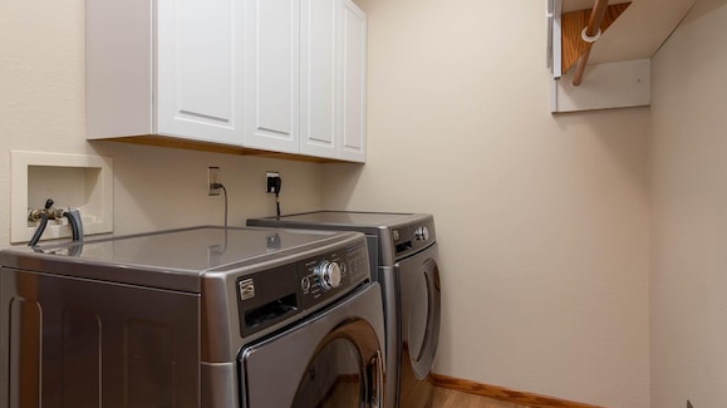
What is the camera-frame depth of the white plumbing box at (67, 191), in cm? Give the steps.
Edge pixels: (9, 196), (113, 196)
Real size across the view ≈ 30.5 cm
Apparent size = 113 - 9 = 104 px
Focal length ≈ 410 px
Distance = focal length · real size / apparent size = 410 · 30.5 / 104 = 120.2 cm
